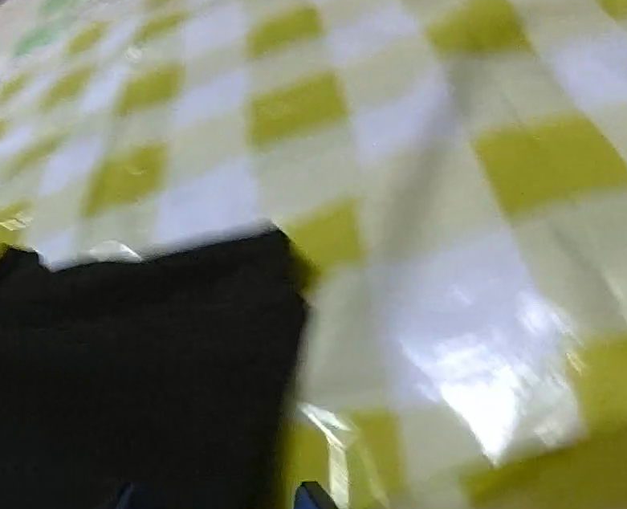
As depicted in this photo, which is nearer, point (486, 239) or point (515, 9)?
point (486, 239)

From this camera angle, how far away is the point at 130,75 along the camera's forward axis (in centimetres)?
45.4

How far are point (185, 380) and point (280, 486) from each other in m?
0.042

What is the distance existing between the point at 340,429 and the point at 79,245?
0.660ft

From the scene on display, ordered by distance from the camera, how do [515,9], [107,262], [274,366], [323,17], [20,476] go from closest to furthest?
[20,476] < [274,366] < [107,262] < [515,9] < [323,17]

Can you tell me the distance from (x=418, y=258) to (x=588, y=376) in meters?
0.075

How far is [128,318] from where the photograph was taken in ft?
0.634

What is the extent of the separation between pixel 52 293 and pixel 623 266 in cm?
21.5

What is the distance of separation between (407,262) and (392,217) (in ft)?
0.082

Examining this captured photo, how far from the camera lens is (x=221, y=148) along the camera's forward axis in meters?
0.318

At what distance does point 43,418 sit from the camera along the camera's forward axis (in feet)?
0.539

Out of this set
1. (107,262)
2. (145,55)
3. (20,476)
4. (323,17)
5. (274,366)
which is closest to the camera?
(20,476)

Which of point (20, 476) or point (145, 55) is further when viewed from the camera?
point (145, 55)

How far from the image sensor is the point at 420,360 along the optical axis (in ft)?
0.587

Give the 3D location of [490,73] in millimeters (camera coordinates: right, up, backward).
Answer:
(86, 88, -268)

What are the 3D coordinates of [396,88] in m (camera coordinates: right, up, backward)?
(0.043, 0.083, -0.290)

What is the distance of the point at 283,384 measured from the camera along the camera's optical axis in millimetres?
183

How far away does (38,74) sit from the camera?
588mm

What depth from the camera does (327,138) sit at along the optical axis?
286mm

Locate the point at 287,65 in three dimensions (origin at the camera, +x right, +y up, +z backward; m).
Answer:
(-0.013, 0.118, -0.360)

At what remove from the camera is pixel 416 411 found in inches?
6.58

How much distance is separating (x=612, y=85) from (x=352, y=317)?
160mm

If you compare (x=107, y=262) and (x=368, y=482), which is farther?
(x=107, y=262)
